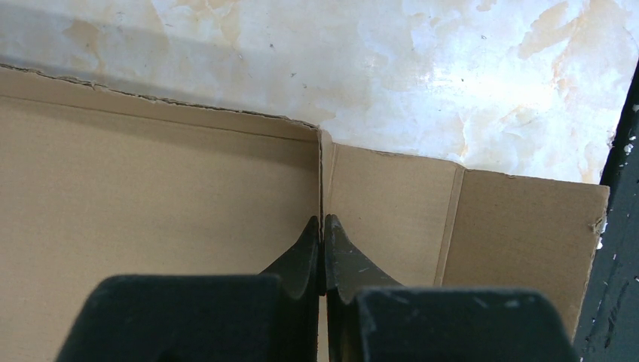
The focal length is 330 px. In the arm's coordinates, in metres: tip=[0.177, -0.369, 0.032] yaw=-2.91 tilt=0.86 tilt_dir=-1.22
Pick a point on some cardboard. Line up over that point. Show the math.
Cardboard: pixel (156, 186)
Spot straight below the gripper: (329, 218)
Gap right in the image ≈ -0.093 m
Gap up in the image ≈ 0.016 m
Image right, in the arm's axes = (cos(yaw), sin(yaw)) = (cos(-2.91), sin(-2.91)) = (-0.973, -0.230)
Image up, in the arm's axes = (-sin(yaw), cos(yaw)) = (0.230, -0.973)
Move = gap right × image right + gap up × image up = -0.093 × (-0.973, -0.230) + 0.016 × (0.230, -0.973) = (0.094, 0.006) m
Target = tip + move = (0.177, -0.369) + (0.094, 0.006) = (0.271, -0.363) m
Distance to move = √(0.094² + 0.006²) = 0.094 m
Already lined up (within 0.02 m)? 0.094 ≥ 0.02, so no
